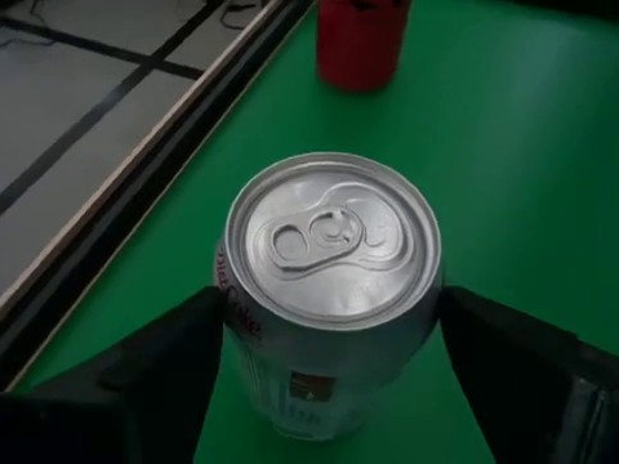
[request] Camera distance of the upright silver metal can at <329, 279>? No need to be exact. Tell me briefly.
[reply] Estimated at 10 cm.
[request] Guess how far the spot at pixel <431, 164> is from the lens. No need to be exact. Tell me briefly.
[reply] Around 27 cm.
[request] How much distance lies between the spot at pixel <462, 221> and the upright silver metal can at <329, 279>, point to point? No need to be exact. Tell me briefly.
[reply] That's roughly 18 cm.
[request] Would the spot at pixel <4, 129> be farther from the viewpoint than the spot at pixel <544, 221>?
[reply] yes
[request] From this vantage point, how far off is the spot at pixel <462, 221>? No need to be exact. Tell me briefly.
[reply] Around 25 cm.
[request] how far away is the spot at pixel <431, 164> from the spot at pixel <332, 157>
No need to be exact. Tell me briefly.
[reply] 18 cm or so.
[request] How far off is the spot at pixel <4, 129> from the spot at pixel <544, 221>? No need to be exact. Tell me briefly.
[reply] Straight line: 182 cm.
